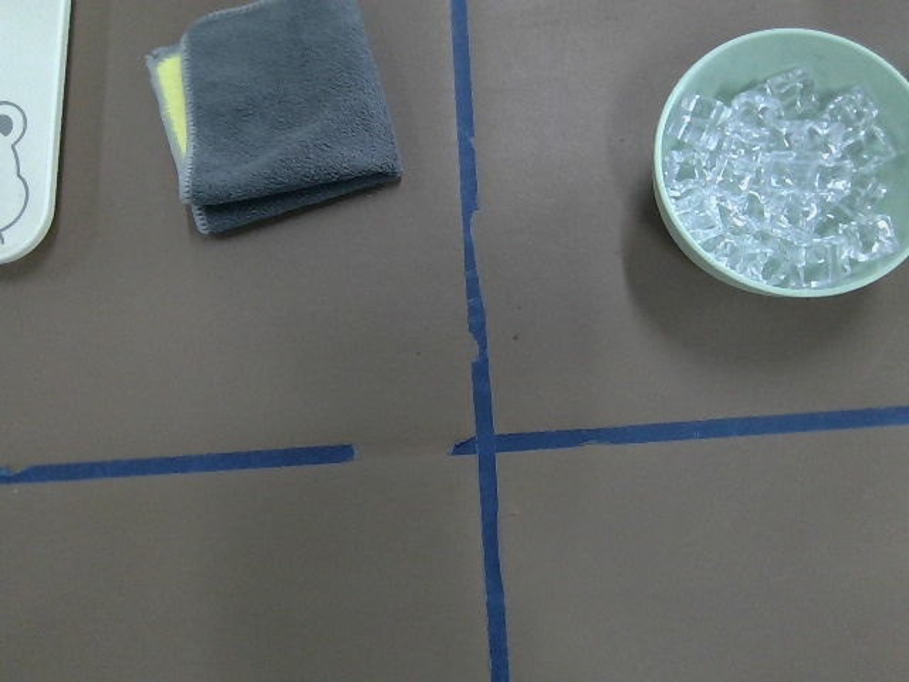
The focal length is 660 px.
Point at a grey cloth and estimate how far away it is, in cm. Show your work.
Location: (289, 121)
Endpoints: (188, 130), (378, 78)
Apparent size = sqrt((378 - 188)^2 + (130 - 78)^2) = 197 px
Physical size ≈ 11.3 cm
Distance from the camera = focal length * physical size / apparent size = 660 * 11.3 / 197 = 37.9 cm
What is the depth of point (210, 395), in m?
0.368
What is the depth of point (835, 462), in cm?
34.8
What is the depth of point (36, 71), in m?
0.400
